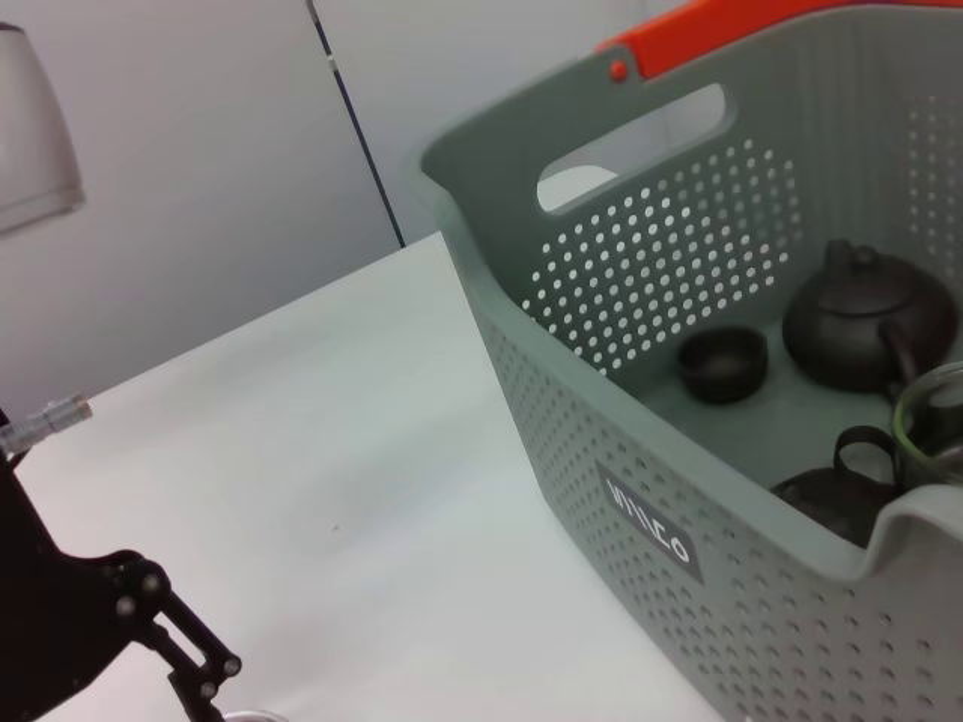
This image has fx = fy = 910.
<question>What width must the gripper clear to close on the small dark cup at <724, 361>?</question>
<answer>4.5 centimeters</answer>
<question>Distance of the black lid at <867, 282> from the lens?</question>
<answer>45.4 centimeters</answer>
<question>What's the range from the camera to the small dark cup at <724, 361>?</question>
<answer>48.9 centimeters</answer>
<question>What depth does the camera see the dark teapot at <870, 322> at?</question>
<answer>44.4 centimeters</answer>
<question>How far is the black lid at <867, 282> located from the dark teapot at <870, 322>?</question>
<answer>2.3 centimeters</answer>
